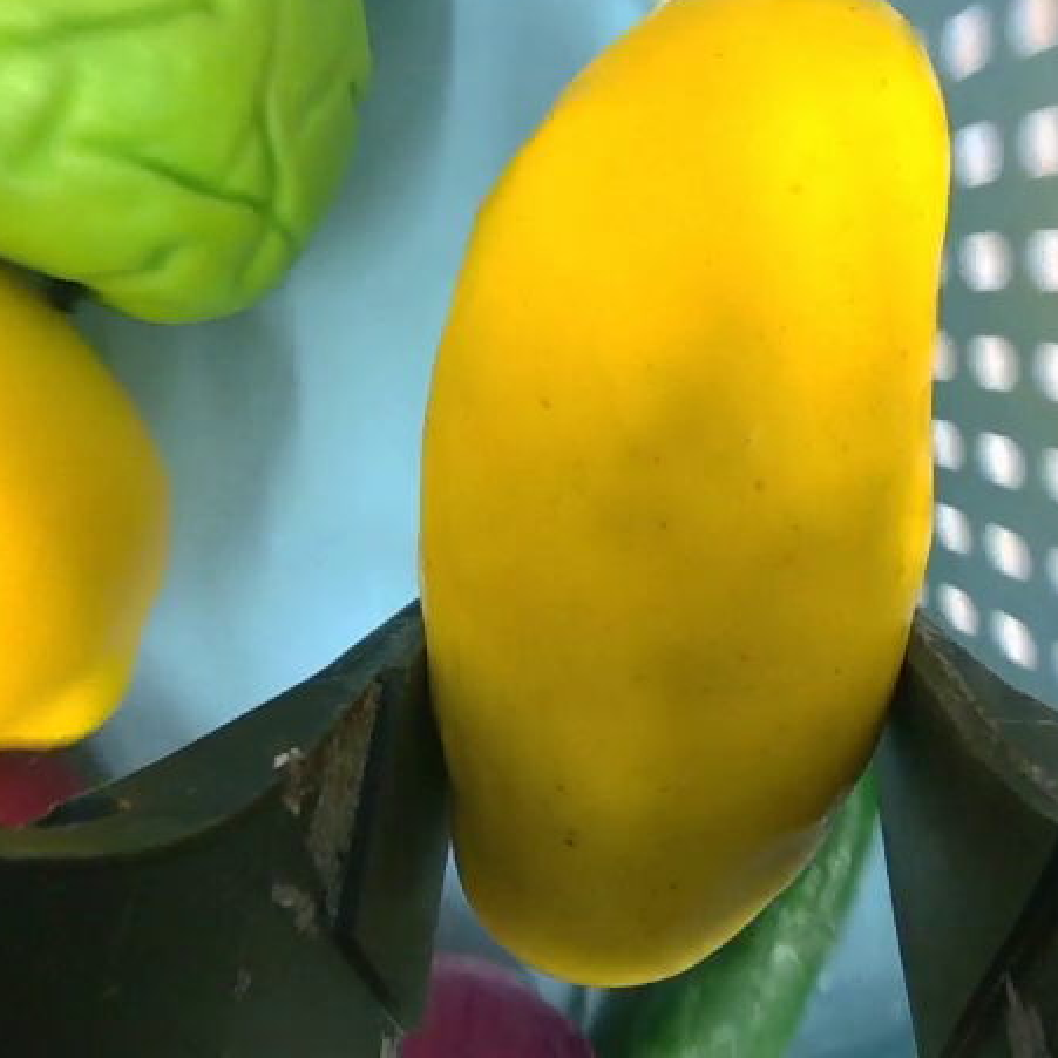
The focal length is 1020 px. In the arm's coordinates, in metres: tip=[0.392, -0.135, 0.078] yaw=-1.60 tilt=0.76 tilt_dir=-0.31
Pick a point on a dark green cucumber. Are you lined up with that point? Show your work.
Dark green cucumber: at (756, 977)
Going straight down, the gripper lands at: (664, 626)
Offset right in the image ~ 0.026 m
Offset up in the image ~ -0.080 m
Image right, in the arm's axes = (cos(yaw), sin(yaw)) = (cos(-1.60), sin(-1.60)) = (-0.029, -1.000)
Image up, in the arm's axes = (-sin(yaw), cos(yaw)) = (1.000, -0.029)
Move = offset right * image right + offset up * image up = 0.026 * (-0.029, -1.000) + (-0.080) * (1.000, -0.029) = (-0.081, -0.024) m
Goal = tip + move = (0.392, -0.135) + (-0.081, -0.024) = (0.311, -0.159) m
Length of the move = sqrt((-0.081)**2 + (-0.024)**2) = 0.084 m
Lined up (within 0.02 m)? 0.084 >= 0.02, so no
